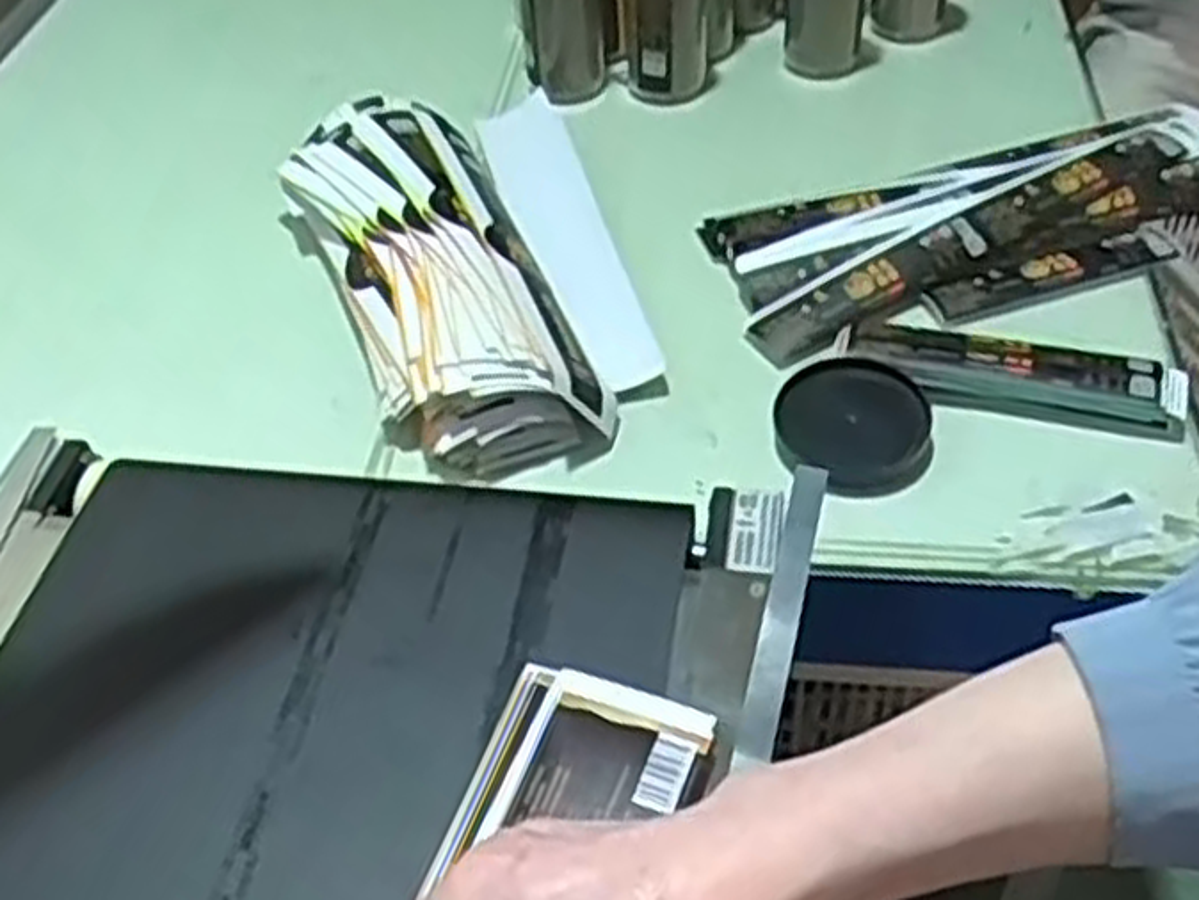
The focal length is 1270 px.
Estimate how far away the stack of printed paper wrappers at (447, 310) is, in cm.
86.3
